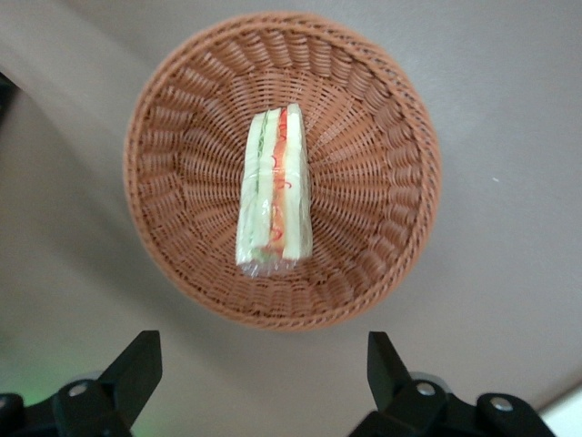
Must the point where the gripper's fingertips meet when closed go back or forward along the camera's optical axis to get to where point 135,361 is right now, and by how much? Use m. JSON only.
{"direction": "back", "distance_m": 0.039}

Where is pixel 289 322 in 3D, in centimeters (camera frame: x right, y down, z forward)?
(-0.4, 10.1, 35.9)

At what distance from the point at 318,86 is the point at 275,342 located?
0.30 metres

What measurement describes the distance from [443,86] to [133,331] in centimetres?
46.0

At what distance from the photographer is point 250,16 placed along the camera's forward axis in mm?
283

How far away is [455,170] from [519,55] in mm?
111

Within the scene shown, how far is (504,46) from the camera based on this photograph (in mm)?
308

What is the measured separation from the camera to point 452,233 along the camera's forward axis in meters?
0.36

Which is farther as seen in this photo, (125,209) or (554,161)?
(125,209)

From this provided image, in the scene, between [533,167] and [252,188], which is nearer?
[252,188]

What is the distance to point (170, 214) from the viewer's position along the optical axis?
1.220ft

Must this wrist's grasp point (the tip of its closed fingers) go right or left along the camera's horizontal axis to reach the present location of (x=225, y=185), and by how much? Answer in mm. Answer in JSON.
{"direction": "left", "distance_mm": 59}

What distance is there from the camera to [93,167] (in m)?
0.40

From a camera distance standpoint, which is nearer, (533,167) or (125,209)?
(533,167)

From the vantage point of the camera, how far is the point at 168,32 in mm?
345

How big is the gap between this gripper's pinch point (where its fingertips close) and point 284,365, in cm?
30.5

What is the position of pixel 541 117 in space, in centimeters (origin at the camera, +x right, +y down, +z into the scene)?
(22.7, -9.6, 32.1)

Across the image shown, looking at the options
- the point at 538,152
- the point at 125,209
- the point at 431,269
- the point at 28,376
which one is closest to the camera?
the point at 538,152

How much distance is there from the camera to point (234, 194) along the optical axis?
369 millimetres

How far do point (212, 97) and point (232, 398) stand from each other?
1.238ft

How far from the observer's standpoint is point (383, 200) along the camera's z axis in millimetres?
356

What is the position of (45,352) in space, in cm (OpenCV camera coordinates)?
(-34.7, 18.1, 49.1)

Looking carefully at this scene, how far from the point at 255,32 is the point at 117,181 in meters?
0.23

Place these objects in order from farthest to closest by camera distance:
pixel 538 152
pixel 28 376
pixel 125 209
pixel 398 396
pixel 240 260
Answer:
pixel 28 376
pixel 125 209
pixel 538 152
pixel 240 260
pixel 398 396

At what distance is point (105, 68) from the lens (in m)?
0.36

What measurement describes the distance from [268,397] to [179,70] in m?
0.40

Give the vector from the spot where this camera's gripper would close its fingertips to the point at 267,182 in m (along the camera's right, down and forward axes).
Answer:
(-0.009, -0.085, 0.121)
